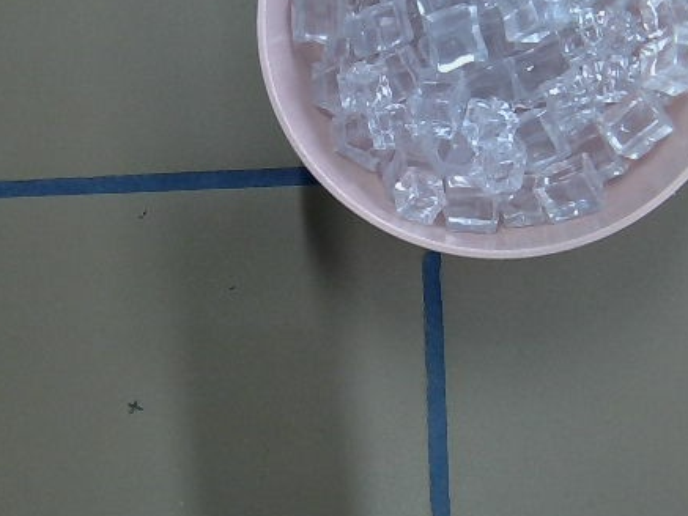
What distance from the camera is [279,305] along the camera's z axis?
40.3 centimetres

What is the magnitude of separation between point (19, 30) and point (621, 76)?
0.330 meters

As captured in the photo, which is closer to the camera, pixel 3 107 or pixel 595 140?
pixel 595 140

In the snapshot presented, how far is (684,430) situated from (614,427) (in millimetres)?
35

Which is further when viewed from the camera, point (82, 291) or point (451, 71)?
point (82, 291)

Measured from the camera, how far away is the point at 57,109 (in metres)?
0.415

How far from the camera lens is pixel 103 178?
0.413 meters

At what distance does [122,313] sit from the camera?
0.411 metres

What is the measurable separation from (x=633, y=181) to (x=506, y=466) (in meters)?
0.166

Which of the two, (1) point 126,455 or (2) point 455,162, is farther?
(1) point 126,455

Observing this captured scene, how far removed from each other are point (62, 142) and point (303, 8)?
17.3 centimetres

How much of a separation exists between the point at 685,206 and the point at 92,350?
0.333 m

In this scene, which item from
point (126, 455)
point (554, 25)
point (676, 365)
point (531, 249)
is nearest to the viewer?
point (531, 249)

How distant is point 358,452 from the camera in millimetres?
398

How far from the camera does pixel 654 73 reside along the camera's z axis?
0.323 meters

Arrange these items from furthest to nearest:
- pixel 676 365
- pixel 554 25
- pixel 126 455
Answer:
1. pixel 126 455
2. pixel 676 365
3. pixel 554 25

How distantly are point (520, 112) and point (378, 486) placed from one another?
211 mm

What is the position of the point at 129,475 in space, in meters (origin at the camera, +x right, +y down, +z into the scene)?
(-0.119, 0.121, 0.410)

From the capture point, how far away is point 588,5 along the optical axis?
0.323 meters

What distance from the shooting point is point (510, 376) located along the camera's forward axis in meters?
0.391

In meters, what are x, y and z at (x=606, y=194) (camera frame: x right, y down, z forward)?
(0.119, -0.029, 0.330)

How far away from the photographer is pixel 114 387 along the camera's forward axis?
41.1 cm

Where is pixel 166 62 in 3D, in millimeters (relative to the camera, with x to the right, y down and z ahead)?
(-101, -111, 410)
